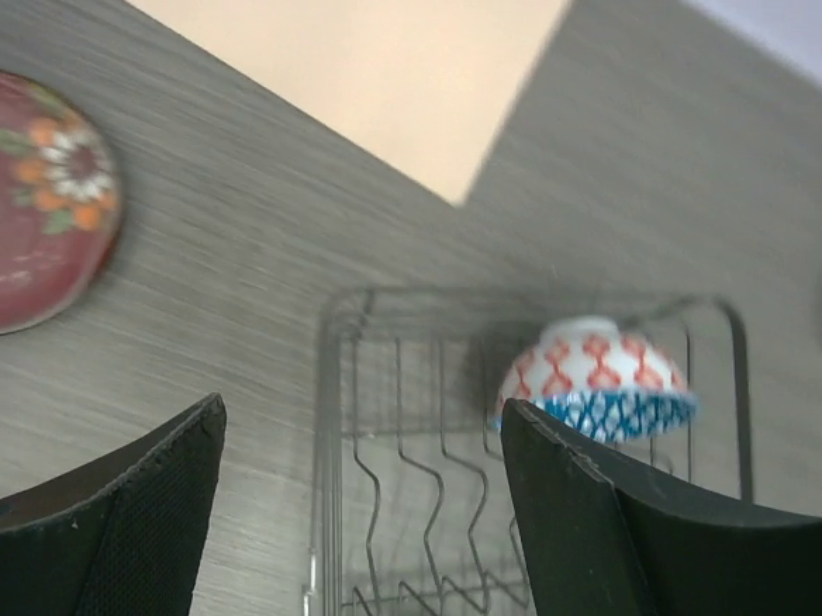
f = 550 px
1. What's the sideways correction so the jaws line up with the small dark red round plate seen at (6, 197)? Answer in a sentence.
Measured sideways from the fingers, the position of the small dark red round plate is 220 millimeters left.
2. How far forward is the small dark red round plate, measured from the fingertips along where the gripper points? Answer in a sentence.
Depth-wise, along the approach, the small dark red round plate lies in front of the fingers by 196 millimeters.
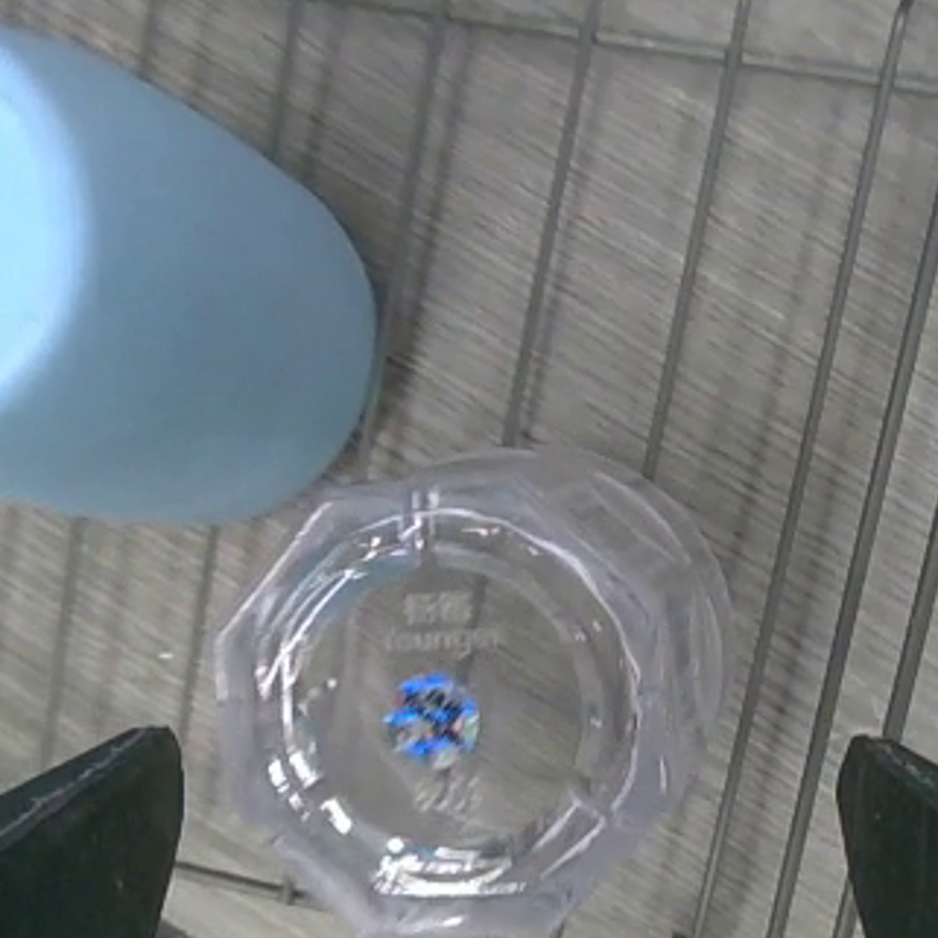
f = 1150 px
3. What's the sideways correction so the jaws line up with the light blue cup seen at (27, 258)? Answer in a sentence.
Measured sideways from the fingers, the position of the light blue cup seen at (27, 258) is 57 millimeters left.
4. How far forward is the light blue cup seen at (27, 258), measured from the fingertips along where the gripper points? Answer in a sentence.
Depth-wise, along the approach, the light blue cup seen at (27, 258) lies in front of the fingers by 39 millimeters.
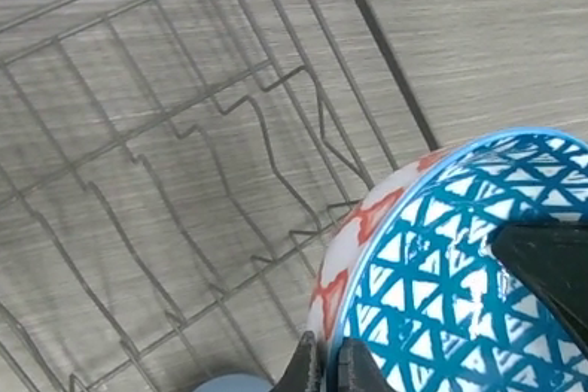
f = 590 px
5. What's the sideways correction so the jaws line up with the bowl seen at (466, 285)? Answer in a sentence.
Measured sideways from the fingers, the position of the bowl seen at (466, 285) is 46 millimeters right.
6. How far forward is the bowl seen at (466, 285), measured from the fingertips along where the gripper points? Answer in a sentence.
Depth-wise, along the approach, the bowl seen at (466, 285) lies in front of the fingers by 50 millimeters.
